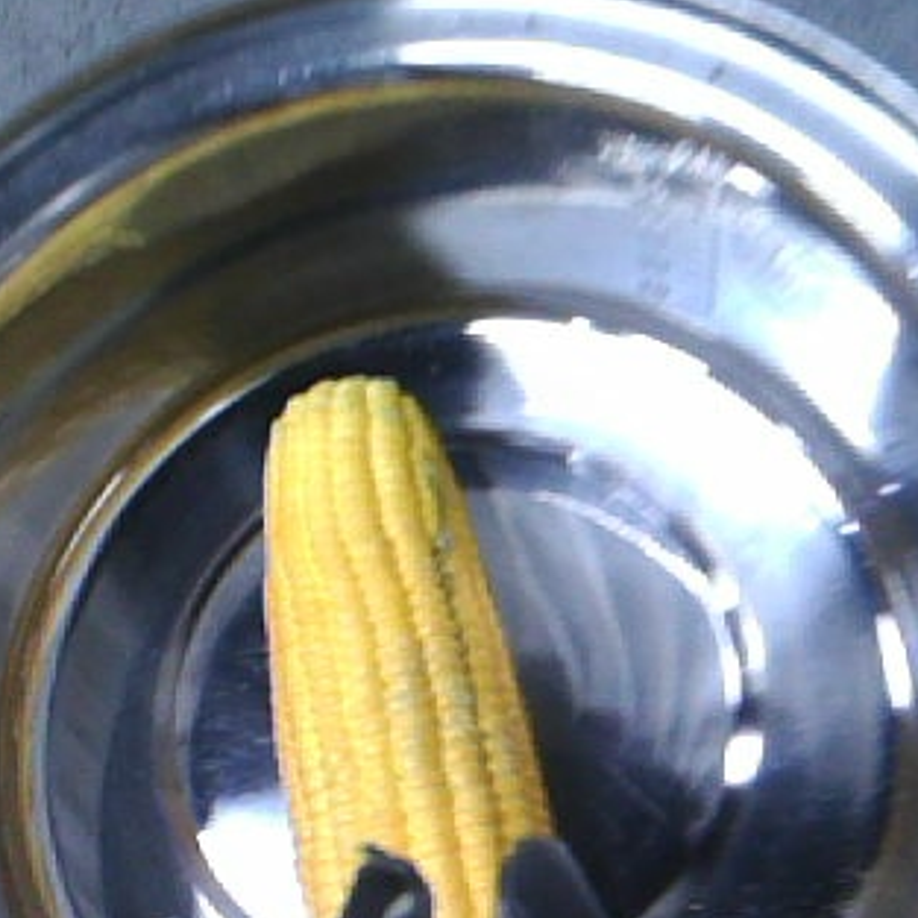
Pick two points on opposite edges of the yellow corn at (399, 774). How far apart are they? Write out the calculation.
Real span ≈ 4.7 cm
Endpoints: (289, 794), (537, 751)
Span in pixels = √((537 − 289)² + (794 − 751)²) = 252 px
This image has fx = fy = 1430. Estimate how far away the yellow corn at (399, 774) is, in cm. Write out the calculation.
Depth = focal length × real span / span in pixels = 1430 × 4.7 / 252 = 26.7 cm
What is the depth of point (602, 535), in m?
0.330
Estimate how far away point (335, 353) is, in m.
0.339
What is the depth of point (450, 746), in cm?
26.0
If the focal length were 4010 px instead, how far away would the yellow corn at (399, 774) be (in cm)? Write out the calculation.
Depth = focal length × real span / span in pixels = 4010 × 4.7 / 252 = 74.8 cm
